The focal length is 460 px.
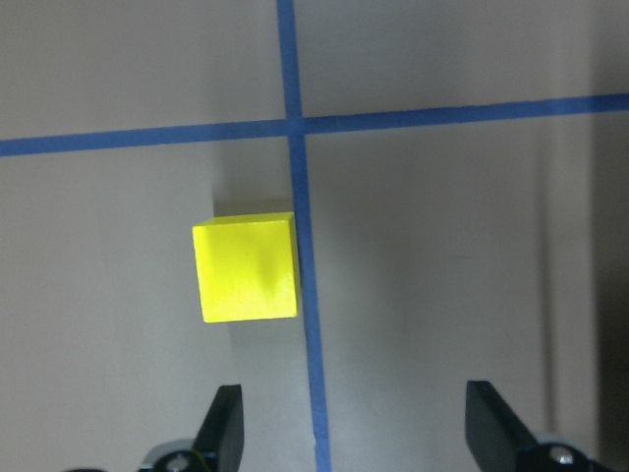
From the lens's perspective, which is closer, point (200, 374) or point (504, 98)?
point (504, 98)

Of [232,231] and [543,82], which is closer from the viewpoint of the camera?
[232,231]

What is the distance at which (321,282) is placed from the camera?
11.24 inches

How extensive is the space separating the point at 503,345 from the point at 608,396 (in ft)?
0.257

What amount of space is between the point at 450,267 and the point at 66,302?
0.797 feet

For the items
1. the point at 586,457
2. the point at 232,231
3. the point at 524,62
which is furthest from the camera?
the point at 524,62

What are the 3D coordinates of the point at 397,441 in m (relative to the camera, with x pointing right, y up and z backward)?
(0.053, -0.133, -0.299)

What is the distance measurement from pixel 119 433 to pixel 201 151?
0.193m

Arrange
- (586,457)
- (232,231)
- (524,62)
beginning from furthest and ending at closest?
(524,62)
(232,231)
(586,457)

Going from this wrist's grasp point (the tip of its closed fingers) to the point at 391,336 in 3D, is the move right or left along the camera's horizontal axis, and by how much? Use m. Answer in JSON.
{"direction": "right", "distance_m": 0.035}

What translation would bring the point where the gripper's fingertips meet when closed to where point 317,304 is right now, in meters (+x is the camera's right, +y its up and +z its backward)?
(-0.012, 0.015, -0.127)

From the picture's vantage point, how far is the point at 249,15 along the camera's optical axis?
264 millimetres

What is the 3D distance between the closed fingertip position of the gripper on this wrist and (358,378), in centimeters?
13.8

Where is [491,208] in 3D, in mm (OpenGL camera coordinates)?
(107, 18, -279)

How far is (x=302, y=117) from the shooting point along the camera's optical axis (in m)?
0.271

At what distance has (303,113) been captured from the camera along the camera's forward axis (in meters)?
0.271

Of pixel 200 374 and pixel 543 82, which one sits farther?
pixel 200 374

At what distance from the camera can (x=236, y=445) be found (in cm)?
13.9

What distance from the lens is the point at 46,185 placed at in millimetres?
278

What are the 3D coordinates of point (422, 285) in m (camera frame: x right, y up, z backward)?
(0.066, -0.030, -0.285)

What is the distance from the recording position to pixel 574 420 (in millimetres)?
296

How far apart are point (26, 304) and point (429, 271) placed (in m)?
0.256

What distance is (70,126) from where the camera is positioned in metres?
0.273

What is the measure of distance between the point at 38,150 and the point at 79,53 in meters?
0.063

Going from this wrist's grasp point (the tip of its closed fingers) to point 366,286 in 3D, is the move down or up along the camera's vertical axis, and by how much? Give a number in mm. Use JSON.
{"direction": "up", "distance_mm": 27}

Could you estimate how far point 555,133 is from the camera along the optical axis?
272 mm
